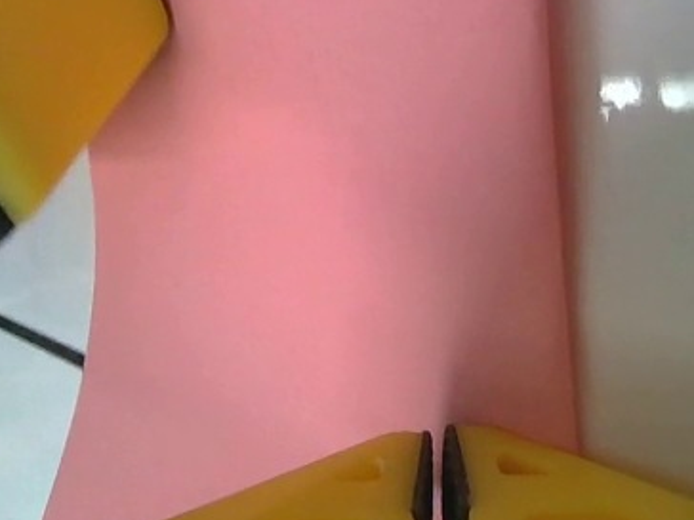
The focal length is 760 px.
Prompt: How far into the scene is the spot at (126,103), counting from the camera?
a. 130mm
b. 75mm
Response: a

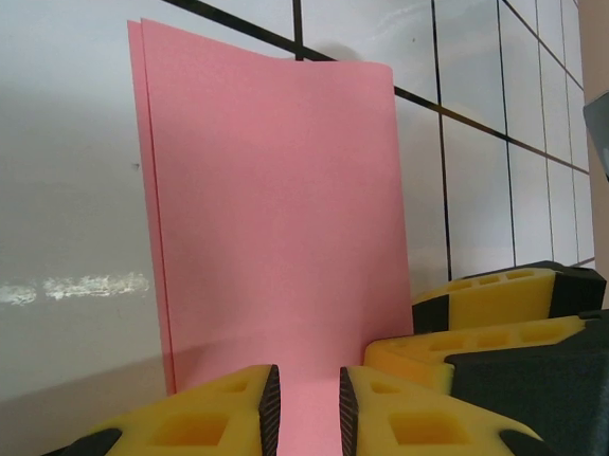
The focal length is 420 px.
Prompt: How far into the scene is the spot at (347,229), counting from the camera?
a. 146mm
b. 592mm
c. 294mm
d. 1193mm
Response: a

